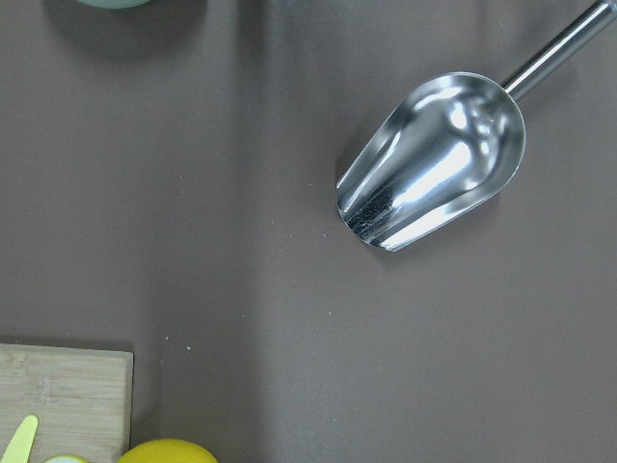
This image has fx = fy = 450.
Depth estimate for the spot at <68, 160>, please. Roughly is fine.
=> around 36 cm
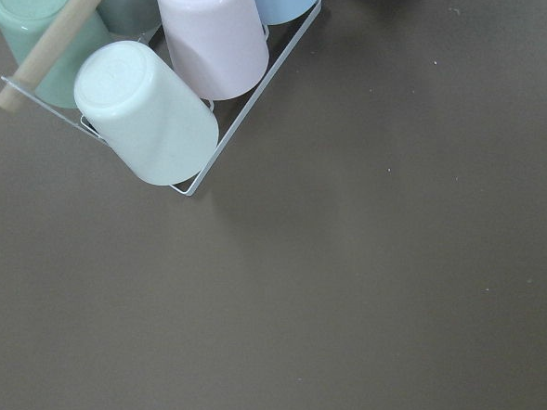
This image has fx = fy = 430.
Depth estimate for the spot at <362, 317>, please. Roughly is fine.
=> around 38 cm
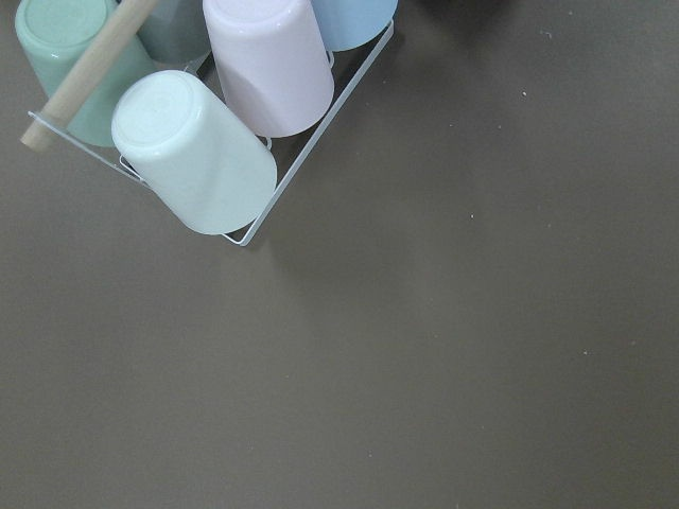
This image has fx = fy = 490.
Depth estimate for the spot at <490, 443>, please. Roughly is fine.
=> around 37 cm
